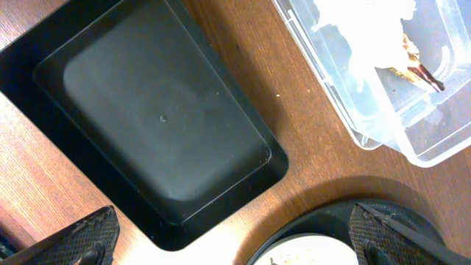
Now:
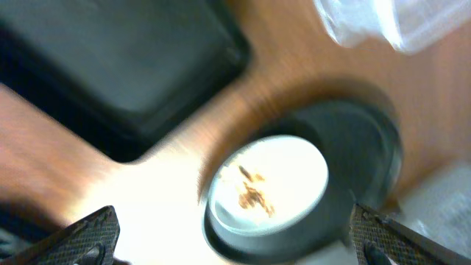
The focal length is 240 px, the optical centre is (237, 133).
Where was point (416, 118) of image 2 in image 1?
[455, 217]
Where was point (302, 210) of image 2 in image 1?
out of view
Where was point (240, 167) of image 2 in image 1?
[271, 259]
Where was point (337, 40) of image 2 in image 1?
[360, 144]
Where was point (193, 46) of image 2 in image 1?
[236, 149]
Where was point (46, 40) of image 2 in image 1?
[126, 144]
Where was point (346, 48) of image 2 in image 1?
[370, 151]
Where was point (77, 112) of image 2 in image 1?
[136, 200]
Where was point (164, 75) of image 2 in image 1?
[210, 171]
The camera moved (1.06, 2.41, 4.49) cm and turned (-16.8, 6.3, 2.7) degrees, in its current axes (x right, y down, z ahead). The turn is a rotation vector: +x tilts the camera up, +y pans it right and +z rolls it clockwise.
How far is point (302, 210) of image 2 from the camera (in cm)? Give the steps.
Match in image 1: out of view, so can't triangulate
Estimated depth ≈ 42.6 cm
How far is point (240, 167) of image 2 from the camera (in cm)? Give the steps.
Match in image 1: (271, 259)
Lens distortion: small
Without the rotation = (271, 259) rotated by (16.8, -6.3, -2.7) degrees = (246, 178)
Shift in y = 178 - 167 = 11 px
Pixels from centre = 178 - 133 = 45 px
Depth = (focal length * move down - pixels from centre * move ahead) / shift = (240 * 2.41 - 45 * 4.49) / 11 = (578.4 - 202.05) / 11 = 376.35 / 11 = 34.2 cm
